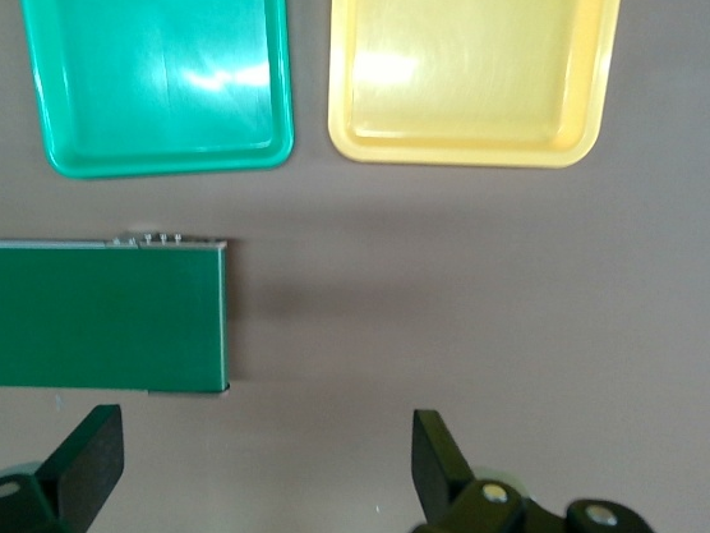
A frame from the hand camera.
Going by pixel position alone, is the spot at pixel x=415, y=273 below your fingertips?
No.

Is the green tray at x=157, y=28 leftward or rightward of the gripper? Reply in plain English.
The green tray at x=157, y=28 is positioned to the gripper's left.

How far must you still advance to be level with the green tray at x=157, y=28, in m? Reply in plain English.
The green tray at x=157, y=28 lies ahead of the gripper tips, along the gripper axis, by 0.359 m.

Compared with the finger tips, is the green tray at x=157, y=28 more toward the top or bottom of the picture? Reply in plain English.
The green tray at x=157, y=28 is closer to the top edge than the finger tips.

